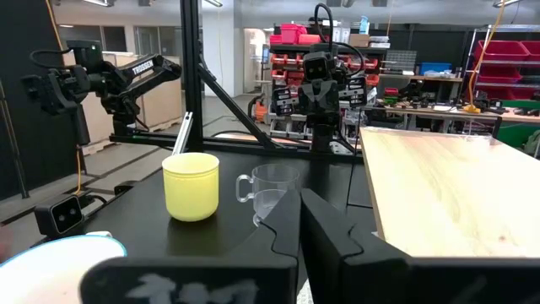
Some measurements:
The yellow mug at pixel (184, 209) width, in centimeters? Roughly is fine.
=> 8 cm, roughly.
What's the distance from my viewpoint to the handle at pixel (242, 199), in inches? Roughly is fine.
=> About 17 in from the camera.
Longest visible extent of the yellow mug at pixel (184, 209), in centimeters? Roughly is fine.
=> My estimate is 11 cm.
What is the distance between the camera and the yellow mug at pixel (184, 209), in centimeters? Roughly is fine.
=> Roughly 42 cm from the viewpoint.
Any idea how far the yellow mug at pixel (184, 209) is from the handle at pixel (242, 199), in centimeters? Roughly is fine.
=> They're about 9 cm apart.
